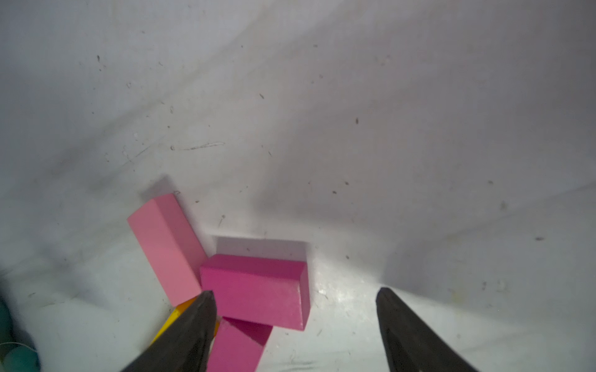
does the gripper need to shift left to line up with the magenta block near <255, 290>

Yes.

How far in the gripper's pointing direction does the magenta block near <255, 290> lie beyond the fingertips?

Around 0.012 m.

